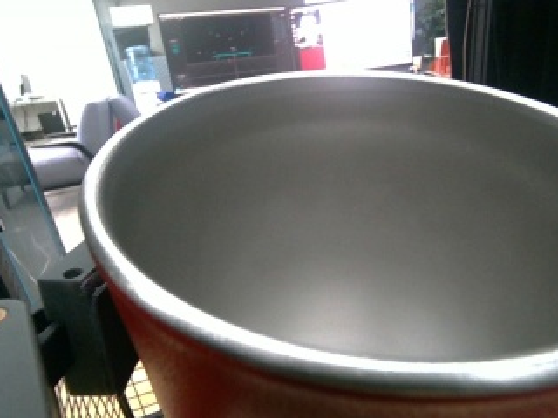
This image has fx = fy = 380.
**What is the depth value of the spot at x=248, y=49? In metres, please. Tell me briefly.**
Estimated at 1.8 m.

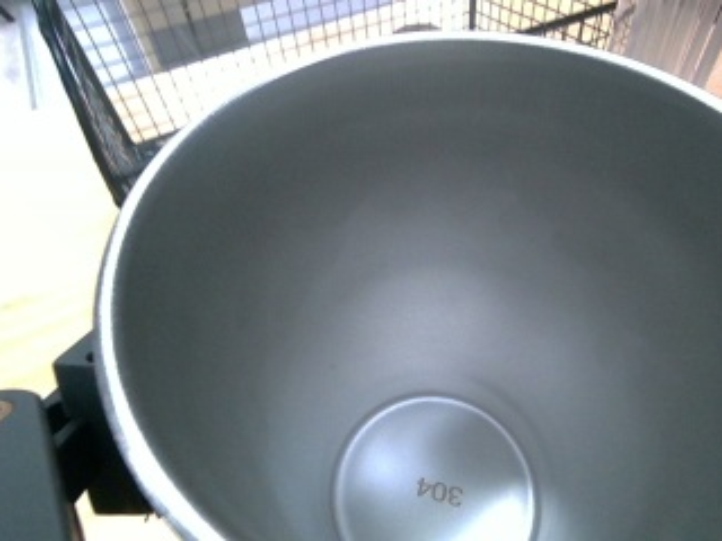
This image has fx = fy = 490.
**What is the depth value of the spot at x=138, y=122? In metres, please. Tell me briefly.**
Estimated at 0.4 m.

